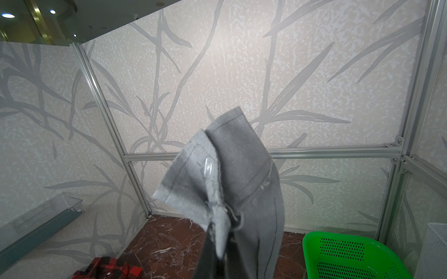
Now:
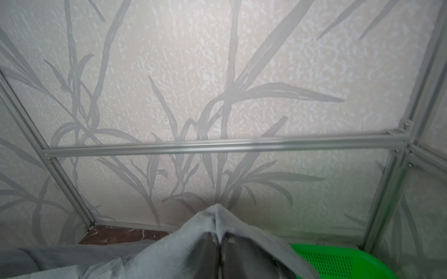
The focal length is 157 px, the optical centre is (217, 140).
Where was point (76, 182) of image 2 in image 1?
[141, 180]
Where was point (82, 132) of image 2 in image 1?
[153, 143]
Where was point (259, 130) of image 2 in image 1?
[285, 143]
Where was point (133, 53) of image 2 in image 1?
[197, 91]
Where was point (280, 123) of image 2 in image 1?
[301, 138]
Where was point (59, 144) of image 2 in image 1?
[135, 151]
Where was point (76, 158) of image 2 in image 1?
[145, 162]
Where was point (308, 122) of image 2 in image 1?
[323, 137]
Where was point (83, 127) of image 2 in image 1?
[155, 139]
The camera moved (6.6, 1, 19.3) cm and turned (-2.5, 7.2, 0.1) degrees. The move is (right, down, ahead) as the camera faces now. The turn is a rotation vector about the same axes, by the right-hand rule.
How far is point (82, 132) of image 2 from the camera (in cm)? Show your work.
Match in image 1: (153, 143)
Lens distortion: small
Corrected for the turn = (153, 143) rotated by (2.5, -7.2, -0.1) degrees = (129, 136)
Parallax in x = 129 - 82 = 47 px
Pixels from centre = 129 - 217 = -88 px
Depth = (focal length * move right - pixels from centre * move ahead) / parallax = (157 * 6.6 - (-88) * 19.3) / 47 = (1036.2 - (-1698.4)) / 47 = 2734.6 / 47 = 58.2 cm
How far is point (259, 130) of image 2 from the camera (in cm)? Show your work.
Match in image 1: (285, 143)
Lens distortion: small
Corrected for the turn = (285, 143) rotated by (2.5, -7.2, -0.1) degrees = (263, 136)
Parallax in y = 136 - 130 = 6 px, too small to triangulate
Depth by eye ≈ 46.2 cm
